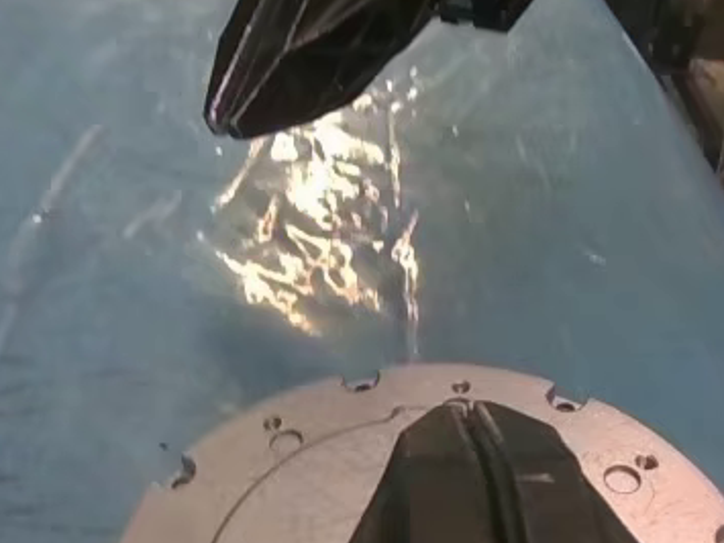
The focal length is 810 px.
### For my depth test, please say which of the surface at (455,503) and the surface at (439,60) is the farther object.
the surface at (439,60)

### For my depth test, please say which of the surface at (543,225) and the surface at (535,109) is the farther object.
the surface at (535,109)

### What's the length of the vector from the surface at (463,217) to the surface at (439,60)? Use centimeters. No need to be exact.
12 cm

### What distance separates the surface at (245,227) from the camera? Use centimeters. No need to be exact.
25 cm

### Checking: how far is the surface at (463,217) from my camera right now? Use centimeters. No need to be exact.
27 cm

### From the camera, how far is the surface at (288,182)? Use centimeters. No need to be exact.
27 cm

